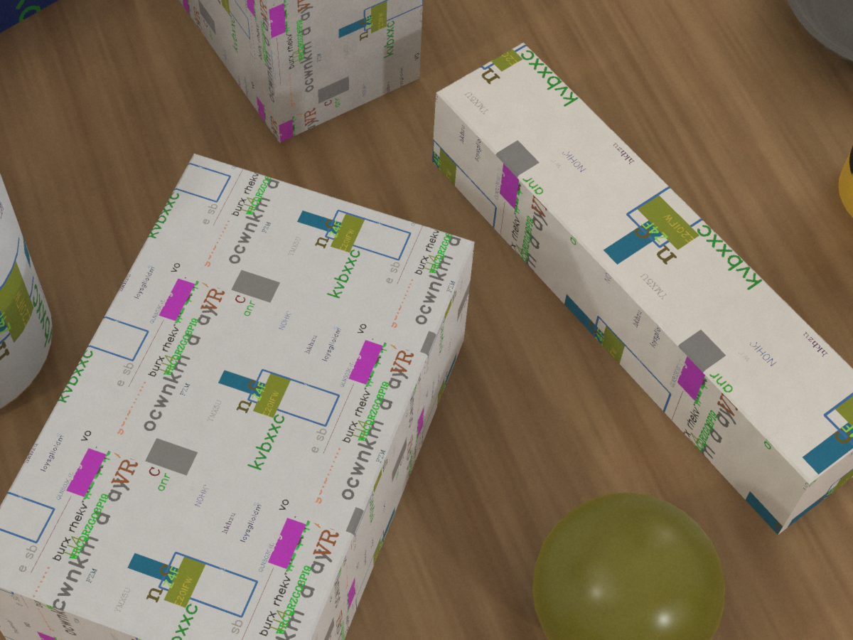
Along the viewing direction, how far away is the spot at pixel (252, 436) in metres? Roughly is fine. ~0.42 m
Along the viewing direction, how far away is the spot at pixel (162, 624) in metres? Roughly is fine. ~0.40 m
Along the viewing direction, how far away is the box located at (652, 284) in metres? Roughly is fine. ~0.48 m
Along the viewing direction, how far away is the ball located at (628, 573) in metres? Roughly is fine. ~0.42 m
